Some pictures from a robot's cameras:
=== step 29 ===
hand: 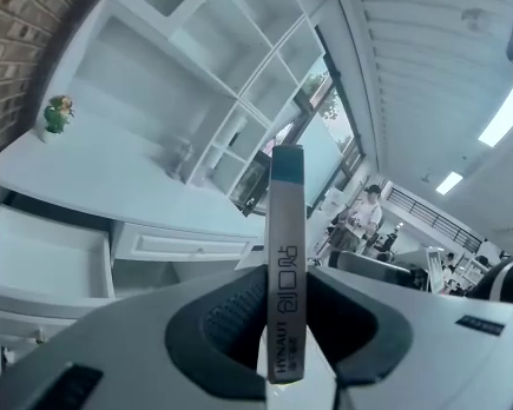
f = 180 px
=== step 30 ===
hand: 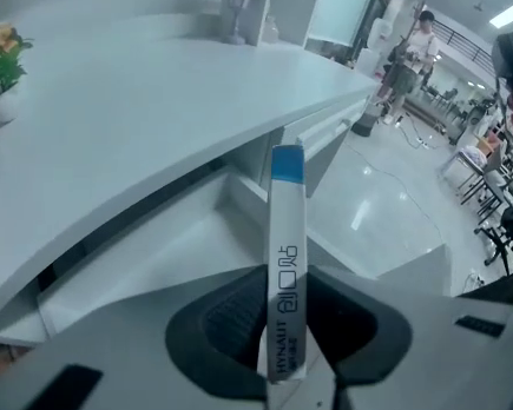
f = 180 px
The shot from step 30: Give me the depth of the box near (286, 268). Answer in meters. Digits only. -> 0.096
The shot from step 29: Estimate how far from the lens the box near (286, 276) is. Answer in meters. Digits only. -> 0.100
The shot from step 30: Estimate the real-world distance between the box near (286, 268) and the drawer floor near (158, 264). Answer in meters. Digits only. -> 0.252
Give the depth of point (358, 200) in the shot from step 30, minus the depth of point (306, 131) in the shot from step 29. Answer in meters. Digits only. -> -1.001
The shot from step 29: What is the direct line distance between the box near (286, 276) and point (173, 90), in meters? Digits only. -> 1.100
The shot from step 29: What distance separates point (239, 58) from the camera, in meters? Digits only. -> 0.845
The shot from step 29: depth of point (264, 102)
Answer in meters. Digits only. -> 1.041
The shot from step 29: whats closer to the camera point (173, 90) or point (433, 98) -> point (173, 90)
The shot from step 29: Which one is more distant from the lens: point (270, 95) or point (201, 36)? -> point (270, 95)
